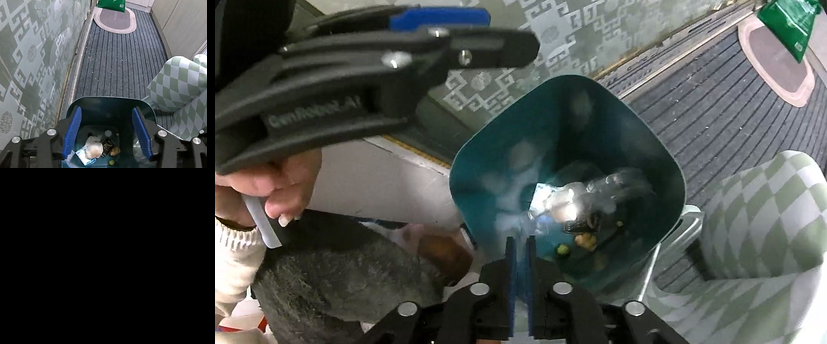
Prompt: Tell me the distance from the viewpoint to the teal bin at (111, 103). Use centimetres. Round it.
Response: about 32 centimeters

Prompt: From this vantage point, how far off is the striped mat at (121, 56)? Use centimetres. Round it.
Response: about 76 centimeters

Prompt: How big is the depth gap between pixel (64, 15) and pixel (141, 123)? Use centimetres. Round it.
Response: about 18 centimeters

